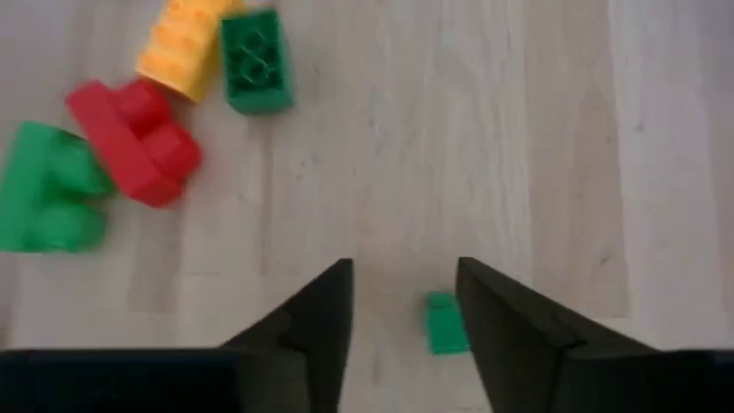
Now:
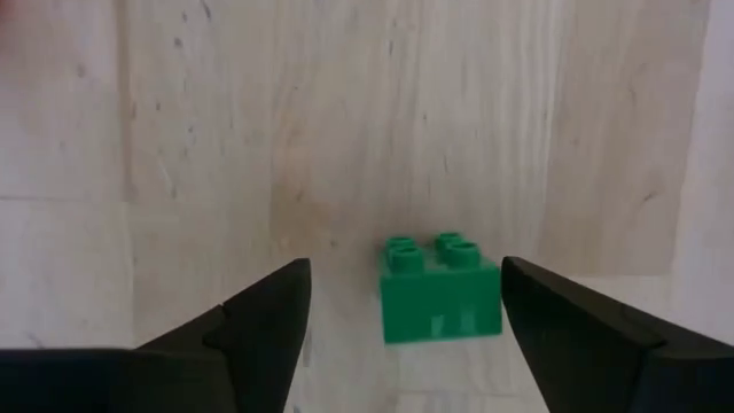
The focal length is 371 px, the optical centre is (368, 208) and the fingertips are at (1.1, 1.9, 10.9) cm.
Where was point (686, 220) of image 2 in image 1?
[633, 278]
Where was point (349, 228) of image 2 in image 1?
[404, 287]
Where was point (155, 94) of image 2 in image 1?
[283, 206]
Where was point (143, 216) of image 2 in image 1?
[272, 282]
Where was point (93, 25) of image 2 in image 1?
[250, 171]
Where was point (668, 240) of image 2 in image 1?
[623, 292]
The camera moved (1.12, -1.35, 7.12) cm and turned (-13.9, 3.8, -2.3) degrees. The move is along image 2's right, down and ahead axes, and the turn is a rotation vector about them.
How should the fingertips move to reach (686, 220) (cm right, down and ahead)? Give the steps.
Match in image 1: (633, 278)
Lens distortion: small
Corrected for the turn = (633, 278) rotated by (13.9, -3.8, 2.3) degrees = (592, 196)
Shift in x = 592 - 686 = -94 px
Pixels from centre = 592 - 368 = 224 px
Depth = (focal length * move right - pixels from centre * move ahead) / shift = (371 * 1.12 - 224 * 7.12) / (-94) = (415.52 - 1594.88) / (-94) = -1179.36 / (-94) = 12.5 cm
Right of the camera ~ 10.9 cm
Down from the camera ~ 0.4 cm
Offset = (right, down, depth) - fingertips = (10.9, 0.4, 12.5) - (1.1, 1.9, 10.9) = (9.8, -1.5, 1.6) cm
Is that point where the fingertips would close? no
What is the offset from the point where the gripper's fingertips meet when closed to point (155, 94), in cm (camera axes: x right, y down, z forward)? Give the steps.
Match in image 1: (283, 206)
Lens distortion: small
Corrected for the turn = (283, 206) rotated by (13.9, -3.8, 2.3) degrees = (255, 109)
Shift in x = 255 - 155 = 100 px
Pixels from centre = 255 - 368 = -113 px
Depth = (focal length * move right - pixels from centre * move ahead) / shift = (371 * 1.12 - (-113) * 7.12) / 100 = (415.52 - (-804.56)) / 100 = 1220.08 / 100 = 12.2 cm
Right of the camera = (x - centre x) * depth / focal length = (155 - 368) * 12.2 / 371 = -7.0 cm
Down from the camera = (y - centre y) * depth / focal length = (94 - 208) * 12.2 / 371 = -3.7 cm
Offset = (right, down, depth) - fingertips = (-7.0, -3.7, 12.2) - (1.1, 1.9, 10.9) = (-8.1, -5.6, 1.3) cm
Is that point where the fingertips would close? no
